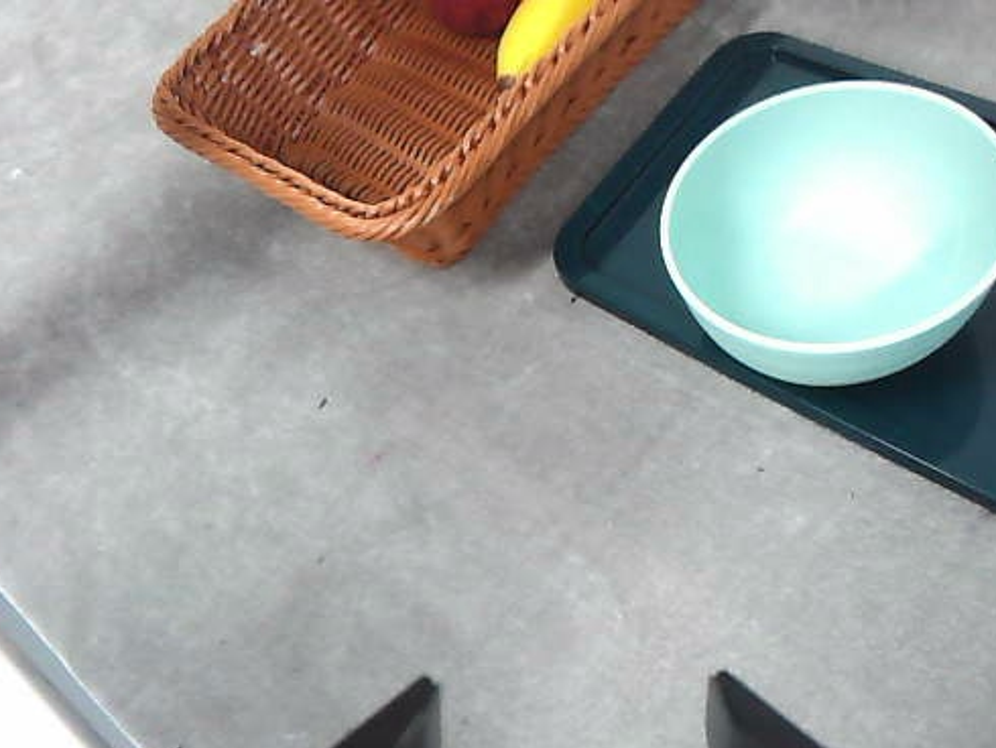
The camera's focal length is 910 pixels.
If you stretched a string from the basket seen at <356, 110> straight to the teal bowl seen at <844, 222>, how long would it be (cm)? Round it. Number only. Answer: 26
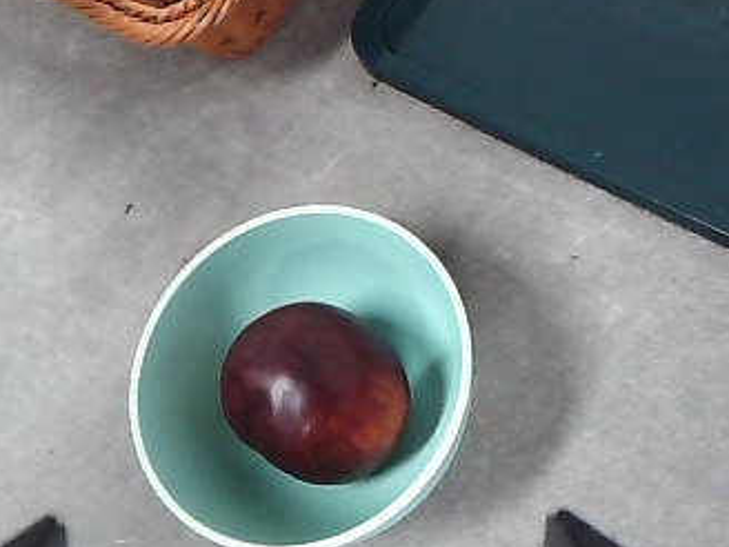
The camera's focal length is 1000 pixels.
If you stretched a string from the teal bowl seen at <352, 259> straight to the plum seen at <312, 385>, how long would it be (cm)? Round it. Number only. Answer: 6
